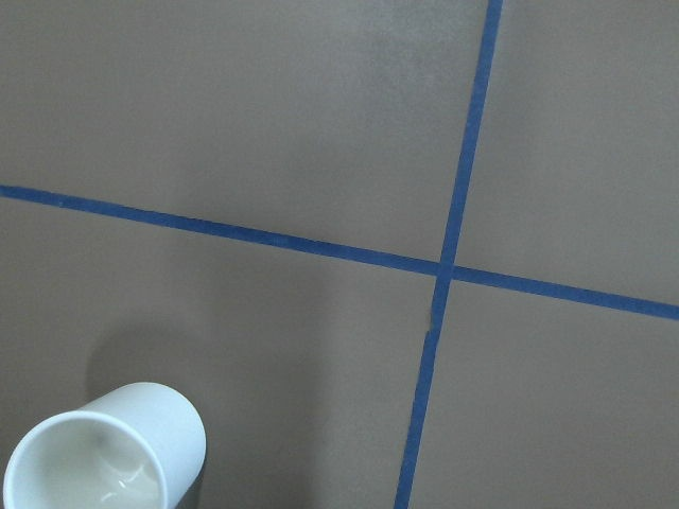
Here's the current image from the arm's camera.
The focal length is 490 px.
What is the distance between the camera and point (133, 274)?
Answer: About 362 mm from the camera.
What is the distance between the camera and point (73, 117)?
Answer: About 364 mm from the camera.
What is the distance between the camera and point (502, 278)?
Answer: About 349 mm from the camera.
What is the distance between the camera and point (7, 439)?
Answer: About 368 mm from the camera.
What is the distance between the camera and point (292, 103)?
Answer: About 356 mm from the camera.
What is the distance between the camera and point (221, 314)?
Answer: About 359 mm from the camera.
